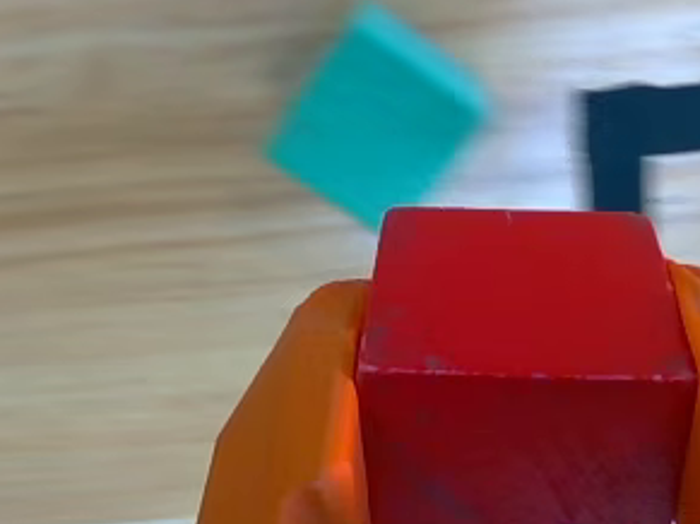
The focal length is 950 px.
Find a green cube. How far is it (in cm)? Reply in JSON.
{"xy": [378, 116], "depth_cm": 22.1}
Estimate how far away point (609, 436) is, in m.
0.12
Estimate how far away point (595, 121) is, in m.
0.26
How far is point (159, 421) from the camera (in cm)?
29.6
